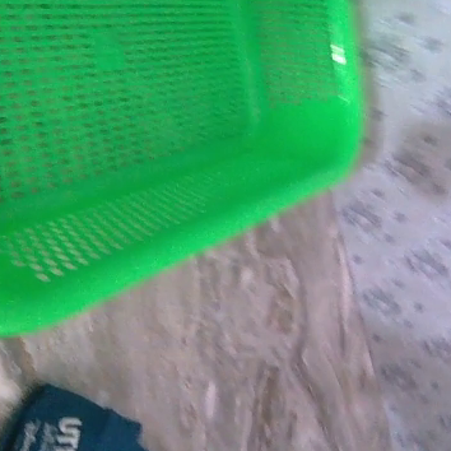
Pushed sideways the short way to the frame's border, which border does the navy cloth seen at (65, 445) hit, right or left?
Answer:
left
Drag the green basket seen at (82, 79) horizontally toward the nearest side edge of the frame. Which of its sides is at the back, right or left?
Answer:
right
